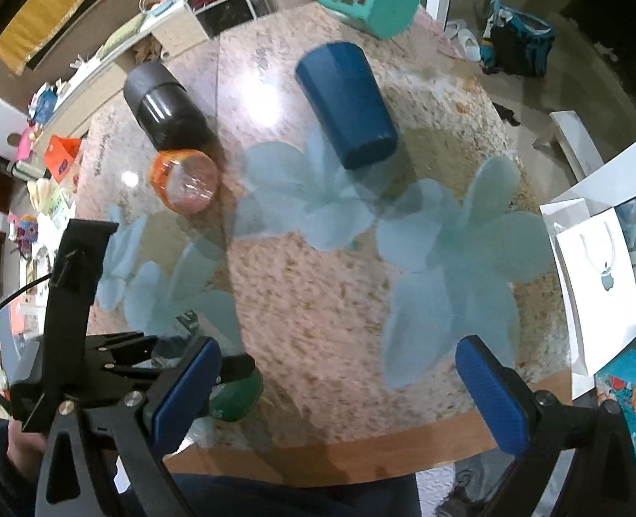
Which of the point at (389, 145) and the point at (203, 293) is at the greater distance from the camera?
the point at (203, 293)
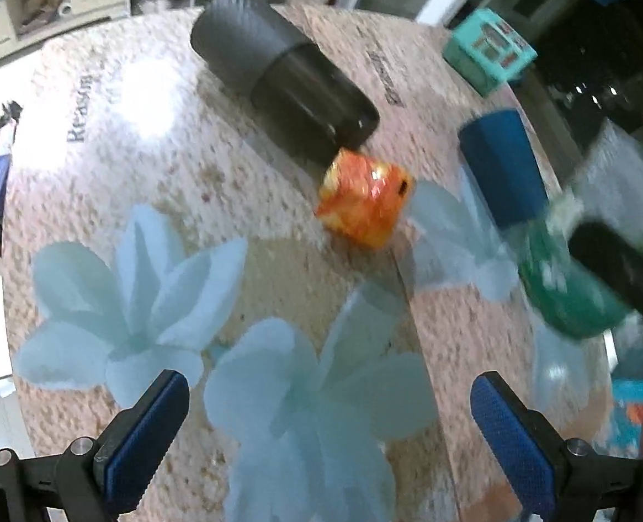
Which of the point at (485, 179) and the point at (399, 48) is at the greater distance from the camera?
the point at (399, 48)
